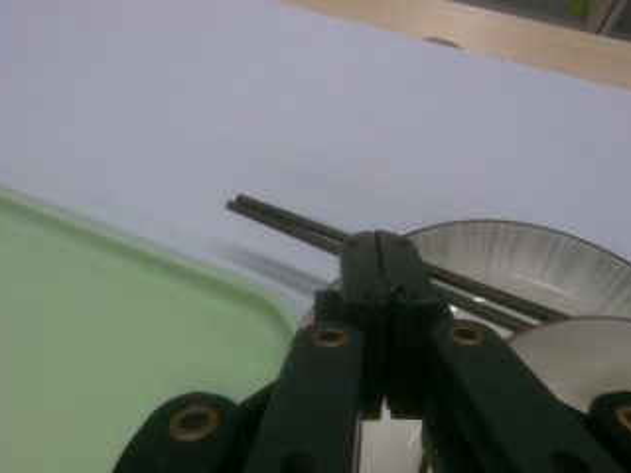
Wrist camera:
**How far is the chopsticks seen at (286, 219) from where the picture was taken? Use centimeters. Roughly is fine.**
Close to 22 cm.

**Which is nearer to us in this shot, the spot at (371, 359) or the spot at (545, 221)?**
The spot at (371, 359) is in front.

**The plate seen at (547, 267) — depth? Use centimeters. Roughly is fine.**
The camera is 18 cm from the plate seen at (547, 267).

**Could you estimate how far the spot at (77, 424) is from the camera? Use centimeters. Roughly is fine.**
Its depth is about 17 cm.

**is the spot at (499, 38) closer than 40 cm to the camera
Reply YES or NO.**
YES

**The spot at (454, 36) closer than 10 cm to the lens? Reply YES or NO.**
NO

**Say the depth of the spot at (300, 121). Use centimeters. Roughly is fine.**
The depth is 25 cm.

